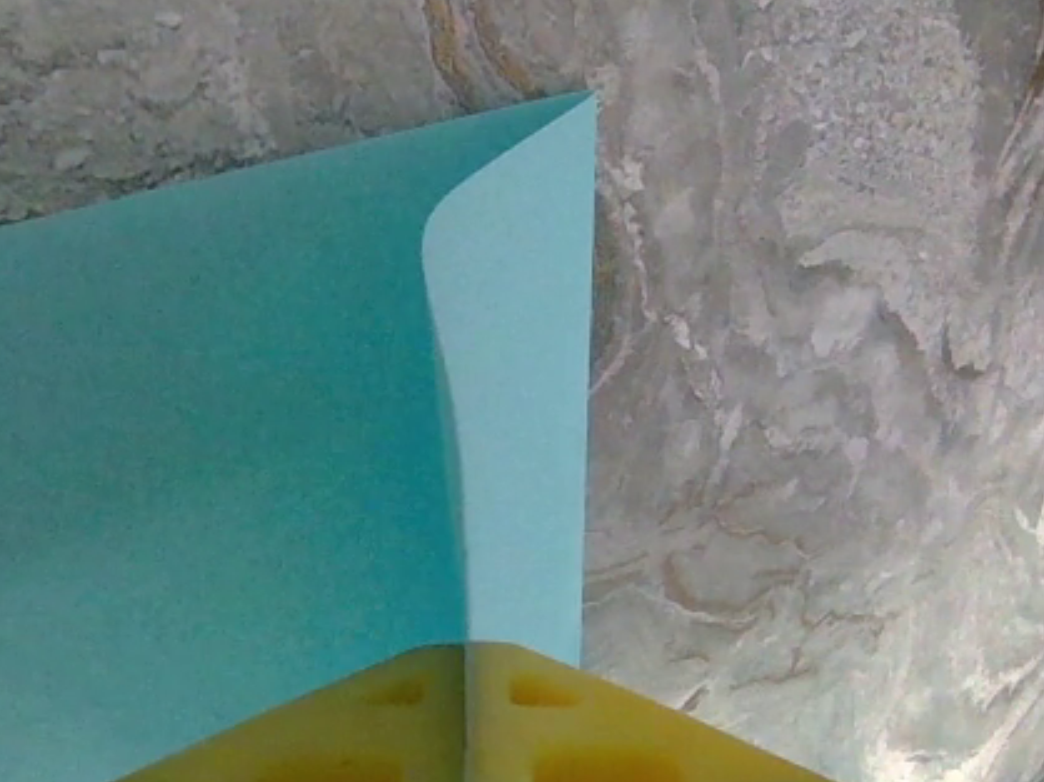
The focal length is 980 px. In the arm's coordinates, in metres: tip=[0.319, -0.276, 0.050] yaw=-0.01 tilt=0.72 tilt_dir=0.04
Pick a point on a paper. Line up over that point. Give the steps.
Paper: at (131, 468)
Spot straight below the gripper: (278, 545)
Error right in the image ~ -0.016 m
Error up in the image ~ 0.017 m
Image right, in the arm's axes = (cos(yaw), sin(yaw)) = (cos(-0.01), sin(-0.01)) = (1.000, -0.010)
Image up, in the arm's axes = (-sin(yaw), cos(yaw)) = (0.010, 1.000)
Move = error right * image right + error up * image up = -0.016 * (1.000, -0.010) + 0.017 * (0.010, 1.000) = (-0.016, 0.017) m
New position = tip + move = (0.319, -0.276) + (-0.016, 0.017) = (0.303, -0.259) m
Length of the move = sqrt((-0.016)**2 + 0.017**2) = 0.023 m
Lined up before moving (within 0.02 m)? 0.023 >= 0.02, so no
